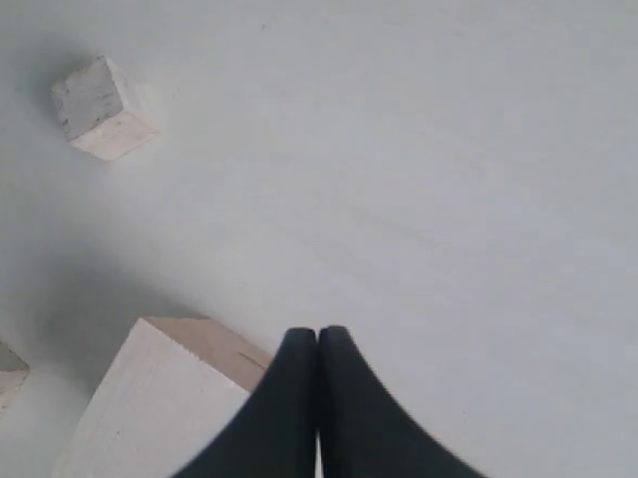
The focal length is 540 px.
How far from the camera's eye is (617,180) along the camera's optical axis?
0.28m

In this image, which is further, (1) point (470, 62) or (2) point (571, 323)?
(1) point (470, 62)

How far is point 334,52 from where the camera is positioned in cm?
32.1

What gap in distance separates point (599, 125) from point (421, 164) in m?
0.09

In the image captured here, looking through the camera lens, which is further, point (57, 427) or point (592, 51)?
point (57, 427)

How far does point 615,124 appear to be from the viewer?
280 millimetres

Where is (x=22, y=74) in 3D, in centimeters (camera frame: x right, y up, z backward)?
(-20.8, 11.5, -37.2)

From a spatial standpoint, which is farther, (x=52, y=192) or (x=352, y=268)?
(x=52, y=192)

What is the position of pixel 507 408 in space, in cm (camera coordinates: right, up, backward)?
(9.4, -8.4, -27.3)

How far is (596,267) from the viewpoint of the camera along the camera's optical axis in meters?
0.27

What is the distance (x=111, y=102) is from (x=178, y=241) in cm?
8.9

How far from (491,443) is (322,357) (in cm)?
20.7

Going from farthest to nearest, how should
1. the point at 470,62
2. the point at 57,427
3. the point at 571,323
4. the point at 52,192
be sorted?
the point at 52,192, the point at 57,427, the point at 470,62, the point at 571,323

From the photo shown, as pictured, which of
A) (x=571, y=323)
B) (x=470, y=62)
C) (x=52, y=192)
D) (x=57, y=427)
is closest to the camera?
(x=571, y=323)

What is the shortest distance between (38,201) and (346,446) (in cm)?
34.2

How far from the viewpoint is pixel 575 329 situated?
0.27 meters

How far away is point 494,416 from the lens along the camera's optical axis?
274 millimetres

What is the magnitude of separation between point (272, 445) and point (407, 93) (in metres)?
0.27

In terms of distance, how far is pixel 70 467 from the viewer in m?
0.23

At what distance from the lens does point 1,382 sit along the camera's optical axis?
31.9 centimetres

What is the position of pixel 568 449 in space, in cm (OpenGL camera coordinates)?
(11.9, -10.0, -26.5)

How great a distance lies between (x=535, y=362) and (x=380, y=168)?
5.06 inches

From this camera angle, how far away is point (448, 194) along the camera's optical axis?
11.58 inches
